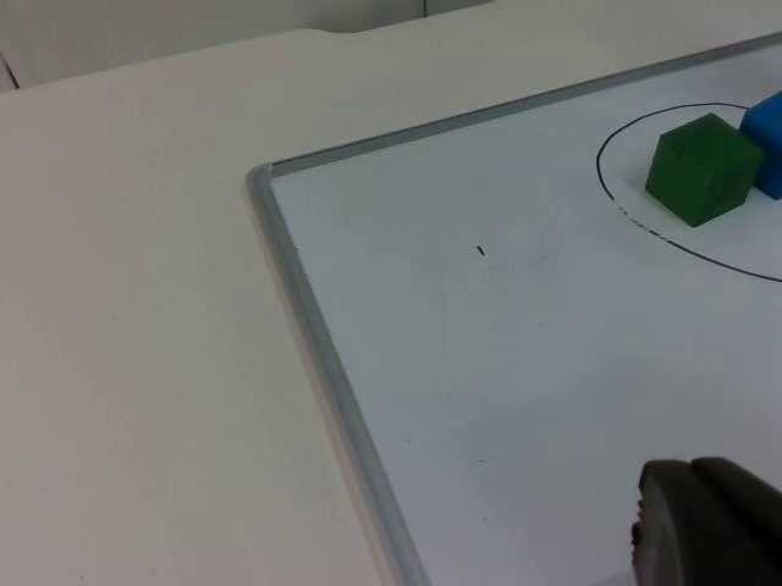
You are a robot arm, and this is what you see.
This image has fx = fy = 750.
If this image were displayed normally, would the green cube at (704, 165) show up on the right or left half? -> right
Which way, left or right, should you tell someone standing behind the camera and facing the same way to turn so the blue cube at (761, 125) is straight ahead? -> right
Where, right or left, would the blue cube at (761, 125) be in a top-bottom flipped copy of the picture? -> right
